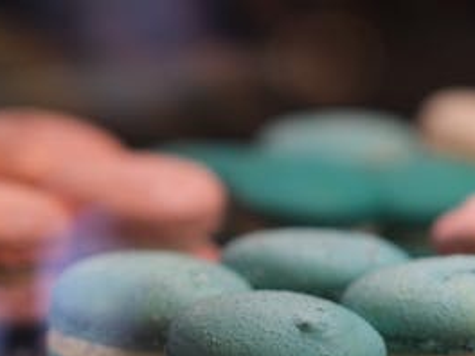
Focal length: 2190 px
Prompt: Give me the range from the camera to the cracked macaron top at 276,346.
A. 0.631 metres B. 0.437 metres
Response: B. 0.437 metres

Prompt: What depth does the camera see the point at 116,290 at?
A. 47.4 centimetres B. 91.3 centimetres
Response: A. 47.4 centimetres

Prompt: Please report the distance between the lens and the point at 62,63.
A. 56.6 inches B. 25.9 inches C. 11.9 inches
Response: B. 25.9 inches

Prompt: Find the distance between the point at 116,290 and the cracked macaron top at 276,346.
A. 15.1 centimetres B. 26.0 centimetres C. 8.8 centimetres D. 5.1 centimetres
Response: D. 5.1 centimetres

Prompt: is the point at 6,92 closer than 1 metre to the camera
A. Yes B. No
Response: A. Yes

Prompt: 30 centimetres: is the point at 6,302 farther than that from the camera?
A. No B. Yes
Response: B. Yes

